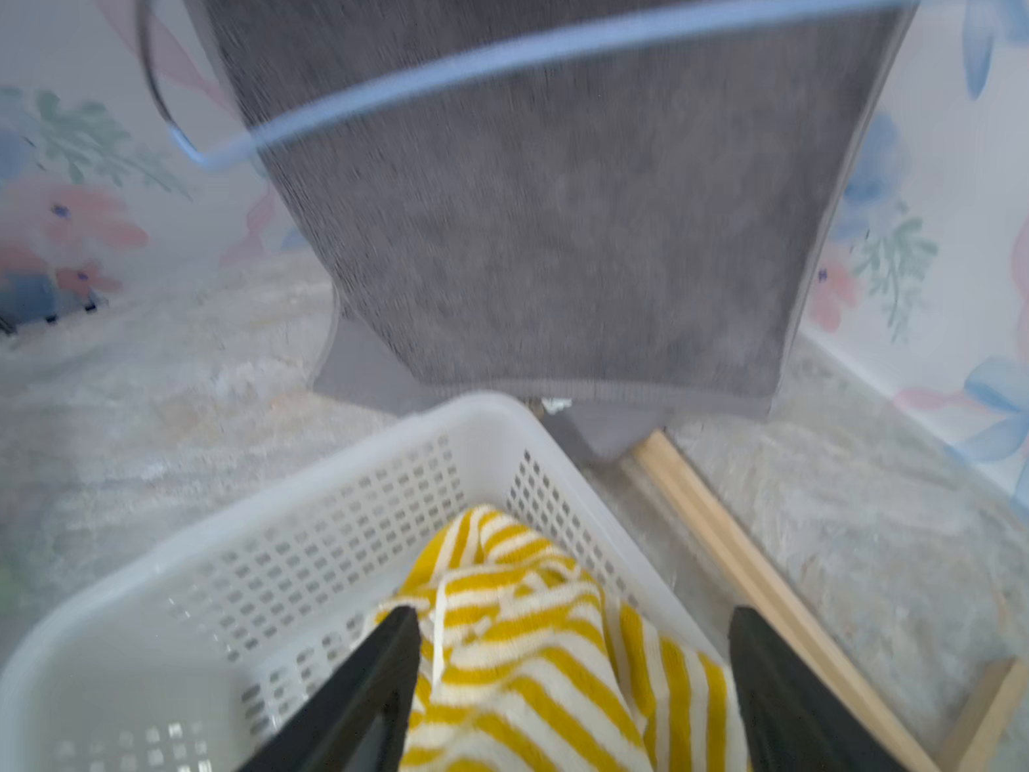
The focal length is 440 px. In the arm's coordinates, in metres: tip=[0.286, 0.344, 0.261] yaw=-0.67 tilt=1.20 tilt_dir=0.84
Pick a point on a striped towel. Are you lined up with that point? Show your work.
Striped towel: pixel (521, 640)
Where the gripper would land if it went straight down: (541, 710)
Gap right in the image ≈ -0.011 m
Gap up in the image ≈ 0.027 m
Image right, in the arm's axes = (cos(yaw), sin(yaw)) = (cos(-0.67), sin(-0.67)) = (0.784, -0.621)
Image up, in the arm's axes = (-sin(yaw), cos(yaw)) = (0.621, 0.784)
Move = gap right × image right + gap up × image up = -0.011 × (0.784, -0.621) + 0.027 × (0.621, 0.784) = (0.008, 0.028) m
New position = tip + move = (0.286, 0.344) + (0.008, 0.028) = (0.294, 0.372) m
Length of the move = √(0.008² + 0.028²) = 0.029 m
Lined up (within 0.02 m)? 0.029 ≥ 0.02, so no
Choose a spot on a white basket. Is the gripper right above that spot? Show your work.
White basket: pixel (303, 501)
Where the gripper would land if it went straight down: (541, 710)
Gap right in the image ≈ -0.138 m
Gap up in the image ≈ 0.091 m
Image right, in the arm's axes = (cos(yaw), sin(yaw)) = (cos(-0.67), sin(-0.67)) = (0.784, -0.621)
Image up, in the arm's axes = (-sin(yaw), cos(yaw)) = (0.621, 0.784)
Move = gap right × image right + gap up × image up = -0.138 × (0.784, -0.621) + 0.091 × (0.621, 0.784) = (-0.052, 0.157) m
New position = tip + move = (0.286, 0.344) + (-0.052, 0.157) = (0.234, 0.501) m
Length of the move = √((-0.052)² + 0.157²) = 0.165 m
Lined up (within 0.02 m)? 0.165 ≥ 0.02, so no
